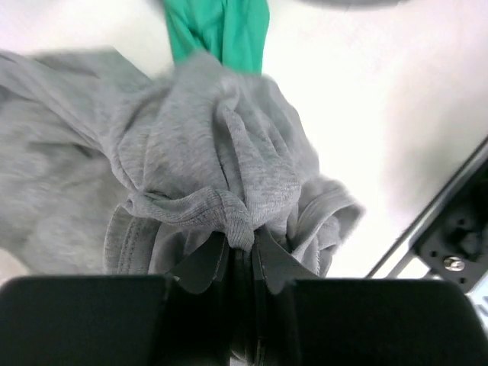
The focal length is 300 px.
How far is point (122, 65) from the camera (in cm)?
24.3
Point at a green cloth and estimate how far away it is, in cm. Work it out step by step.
Pixel: (229, 28)
Endpoints: (169, 36), (264, 36)
Apparent size = 264 − 169 = 95 px
Actual size ≈ 7.9 cm
Depth = focal length × actual size ÷ apparent size = 300 × 7.9 ÷ 95 = 24.9 cm
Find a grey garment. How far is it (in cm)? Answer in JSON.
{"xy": [207, 149], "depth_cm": 12.4}
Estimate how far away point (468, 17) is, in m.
0.278
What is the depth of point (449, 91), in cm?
28.1
